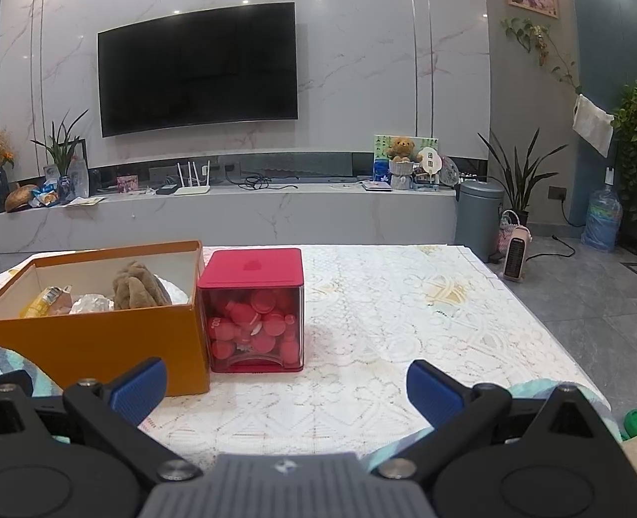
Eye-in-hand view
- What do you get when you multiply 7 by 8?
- Multiplying 7 by 8 gives 56.
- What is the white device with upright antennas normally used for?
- Providing a Wi-Fi connection
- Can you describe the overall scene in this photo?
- A robot gripper with black arms and blue pads faces a table covered with a pale patterned cloth in a living room. An open brown-orange box and a red-lidded clear container sit on the table. Behind them, a large screen hangs on a white marble-look wall above a long ledge with plants and small items.
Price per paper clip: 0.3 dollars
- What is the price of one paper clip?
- 0.3 dollars
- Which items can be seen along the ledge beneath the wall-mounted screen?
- A potted plant, a white router, cables, a teddy bear
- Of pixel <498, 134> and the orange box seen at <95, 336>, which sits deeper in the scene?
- Pixel <498, 134> is the farther one.
